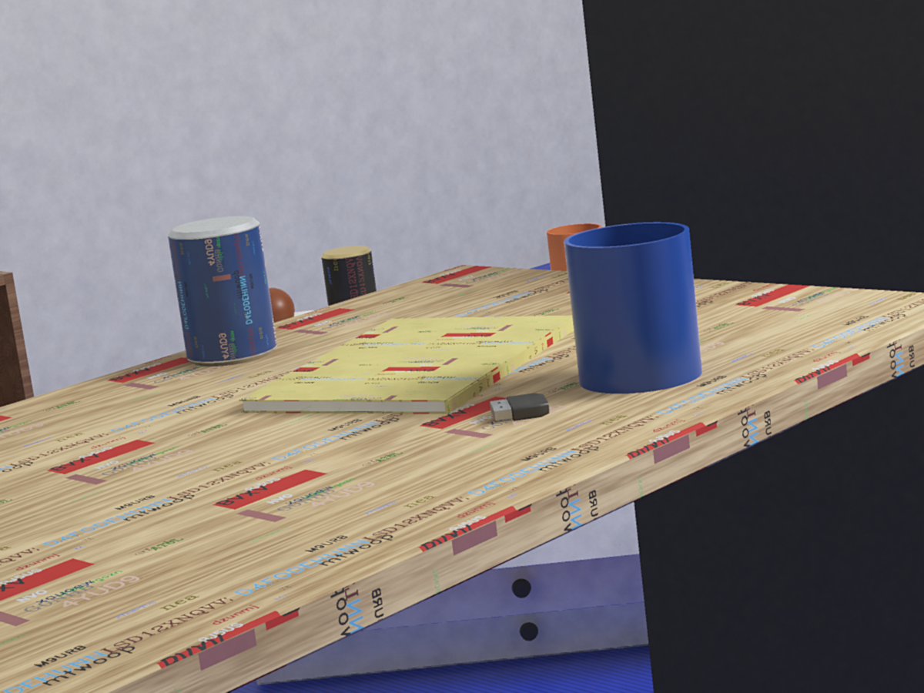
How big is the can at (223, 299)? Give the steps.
True span ≈ 11.8 cm
Edge pixels: (212, 219), (233, 364)
Apparent span = sqrt((233 - 212)^2 + (364 - 219)^2) = 147 px
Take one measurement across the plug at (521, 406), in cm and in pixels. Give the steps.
True span ≈ 3.8 cm
Edge pixels: (491, 411), (548, 403)
Apparent span = sqrt((548 - 491)^2 + (411 - 403)^2) = 58 px
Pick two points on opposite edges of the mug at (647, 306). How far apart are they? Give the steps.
True span ≈ 8.5 cm
Edge pixels: (572, 314), (695, 301)
Apparent span = sqrt((695 - 572)^2 + (314 - 301)^2) = 124 px
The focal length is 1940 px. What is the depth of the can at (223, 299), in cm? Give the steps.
Depth = focal length * true span / apparent span = 1940 * 11.8 / 147 = 155.7 cm
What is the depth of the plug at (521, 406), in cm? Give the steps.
Depth = focal length * true span / apparent span = 1940 * 3.8 / 58 = 127.1 cm
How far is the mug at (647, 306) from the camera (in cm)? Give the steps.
Depth = focal length * true span / apparent span = 1940 * 8.5 / 124 = 133.0 cm
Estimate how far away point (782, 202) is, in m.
1.862
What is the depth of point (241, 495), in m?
1.192
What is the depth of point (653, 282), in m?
1.302
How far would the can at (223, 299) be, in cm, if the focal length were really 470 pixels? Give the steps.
Depth = focal length * true span / apparent span = 470 * 11.8 / 147 = 37.7 cm
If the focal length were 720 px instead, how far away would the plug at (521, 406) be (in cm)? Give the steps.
Depth = focal length * true span / apparent span = 720 * 3.8 / 58 = 47.2 cm
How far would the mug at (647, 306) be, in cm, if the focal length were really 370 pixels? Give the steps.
Depth = focal length * true span / apparent span = 370 * 8.5 / 124 = 25.4 cm
